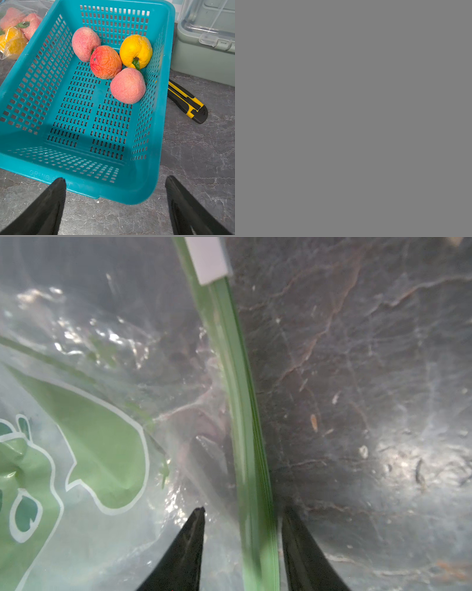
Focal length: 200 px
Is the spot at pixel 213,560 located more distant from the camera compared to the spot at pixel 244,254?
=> yes
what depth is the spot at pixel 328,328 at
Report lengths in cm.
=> 6.7 cm
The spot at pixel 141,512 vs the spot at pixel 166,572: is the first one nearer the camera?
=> no
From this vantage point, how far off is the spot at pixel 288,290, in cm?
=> 6.8 cm
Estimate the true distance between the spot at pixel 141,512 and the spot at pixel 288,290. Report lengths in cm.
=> 14.1 cm
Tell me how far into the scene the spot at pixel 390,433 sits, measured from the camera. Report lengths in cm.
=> 6.9 cm
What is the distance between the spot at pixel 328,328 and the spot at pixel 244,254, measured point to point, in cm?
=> 3.9 cm
